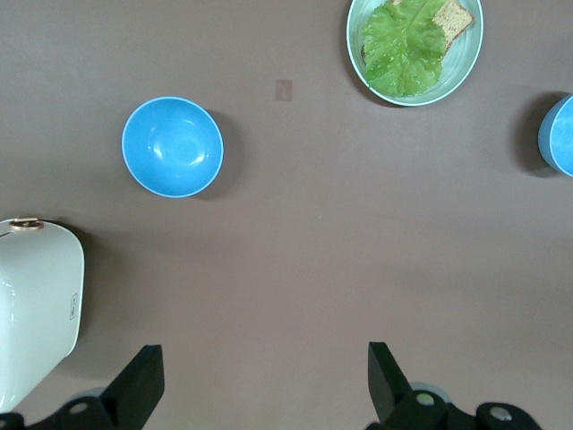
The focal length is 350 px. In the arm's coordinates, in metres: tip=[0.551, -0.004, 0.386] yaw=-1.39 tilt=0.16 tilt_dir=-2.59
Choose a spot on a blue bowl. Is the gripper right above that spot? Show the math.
Blue bowl: at (172, 141)
Spot straight below the gripper: (267, 199)
Offset right in the image ~ -0.136 m
Offset up in the image ~ 0.094 m
Image right, in the arm's axes = (cos(yaw), sin(yaw)) = (cos(-1.39), sin(-1.39)) = (0.180, -0.984)
Image up, in the arm's axes = (-sin(yaw), cos(yaw)) = (0.984, 0.180)
Move = offset right * image right + offset up * image up = -0.136 * (0.180, -0.984) + 0.094 * (0.984, 0.180) = (0.068, 0.151) m
New position = tip + move = (0.551, -0.004) + (0.068, 0.151) = (0.619, 0.147) m
Length of the move = sqrt(0.068**2 + 0.151**2) = 0.166 m
Lined up (within 0.02 m)? 0.166 >= 0.02, so no
